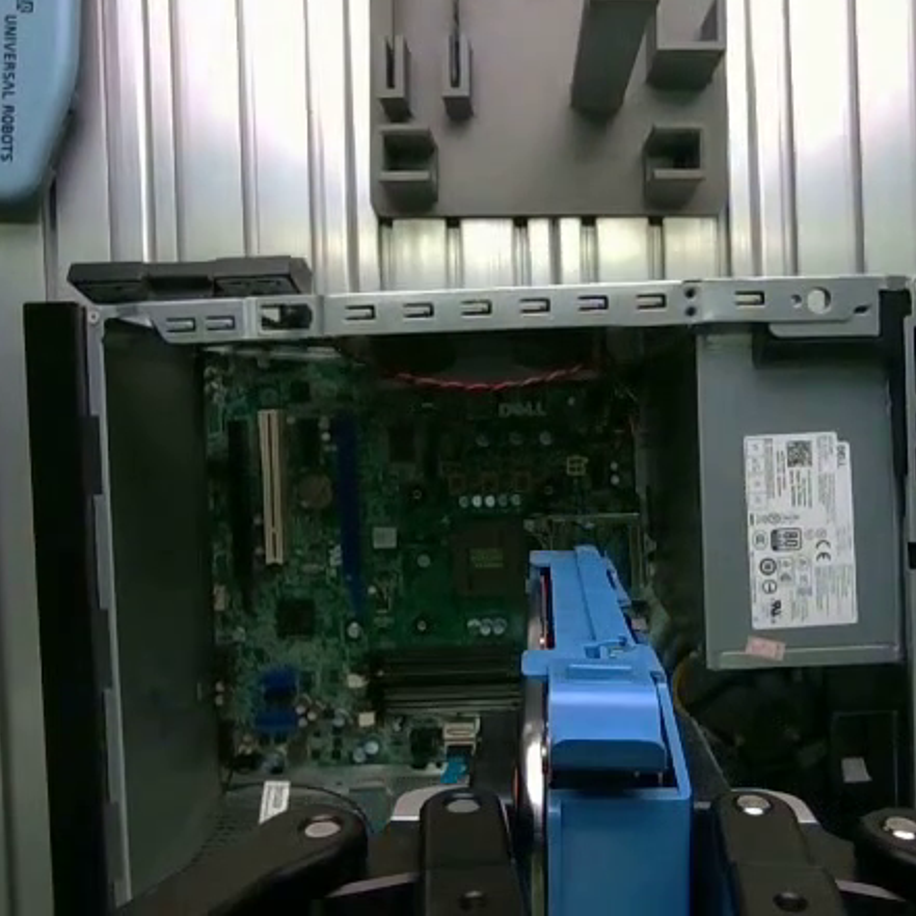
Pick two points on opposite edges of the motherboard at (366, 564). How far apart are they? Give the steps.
True size ≈ 24.2 cm
Edge pixels: (213, 570), (643, 554)
Size in pixels = √((643 - 213)² + (570 - 554)²) = 430 px
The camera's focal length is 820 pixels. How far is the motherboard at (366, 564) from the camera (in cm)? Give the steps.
Depth = focal length × true size / size in pixels = 820 × 24.2 / 430 = 46.1 cm
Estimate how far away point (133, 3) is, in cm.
47.9
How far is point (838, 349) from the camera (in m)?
0.33
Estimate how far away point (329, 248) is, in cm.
48.3
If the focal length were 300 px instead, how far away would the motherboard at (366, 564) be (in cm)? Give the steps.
Depth = focal length × true size / size in pixels = 300 × 24.2 / 430 = 16.9 cm
